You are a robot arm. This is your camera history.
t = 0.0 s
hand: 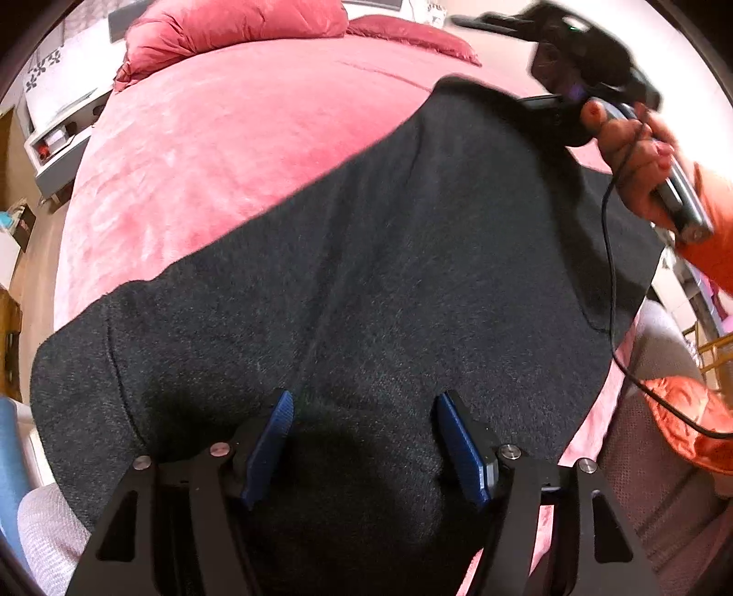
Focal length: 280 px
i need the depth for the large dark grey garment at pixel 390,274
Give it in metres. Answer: 0.141 m
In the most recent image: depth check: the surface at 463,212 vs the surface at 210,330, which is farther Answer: The surface at 463,212
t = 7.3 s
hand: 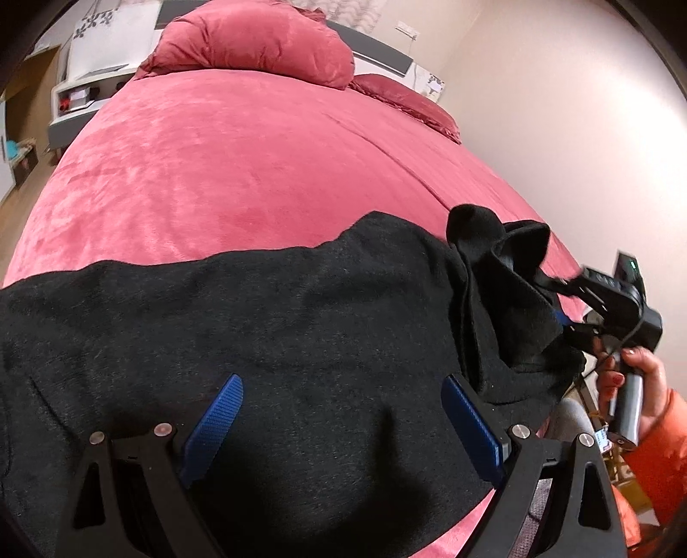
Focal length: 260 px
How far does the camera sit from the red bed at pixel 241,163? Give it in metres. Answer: 0.241 m
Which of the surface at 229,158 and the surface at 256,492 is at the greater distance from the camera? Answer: The surface at 229,158
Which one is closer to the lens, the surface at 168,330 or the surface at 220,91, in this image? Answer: The surface at 168,330
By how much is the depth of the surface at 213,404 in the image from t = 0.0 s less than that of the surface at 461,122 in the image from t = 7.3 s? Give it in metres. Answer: 1.612 m
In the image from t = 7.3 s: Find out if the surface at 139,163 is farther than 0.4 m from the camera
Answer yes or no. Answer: No
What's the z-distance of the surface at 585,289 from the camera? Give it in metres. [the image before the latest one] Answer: 0.163 m
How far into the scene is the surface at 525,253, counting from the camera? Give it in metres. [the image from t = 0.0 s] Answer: 0.162 m
